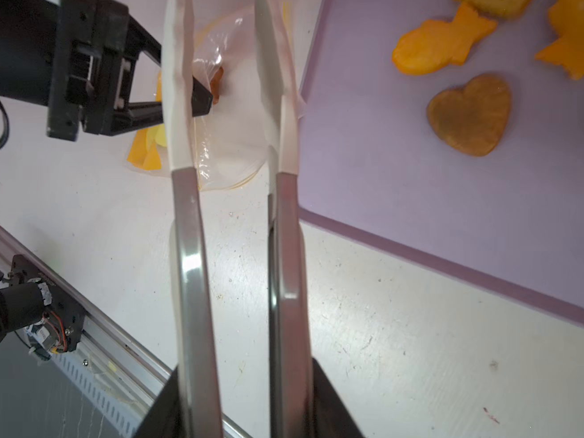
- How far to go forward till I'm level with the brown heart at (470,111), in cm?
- roughly 16.2 centimeters
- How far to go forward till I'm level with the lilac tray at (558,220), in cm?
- roughly 11.7 centimeters
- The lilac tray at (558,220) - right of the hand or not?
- yes
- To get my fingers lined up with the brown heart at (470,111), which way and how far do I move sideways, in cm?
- 15.7 centimeters to the right
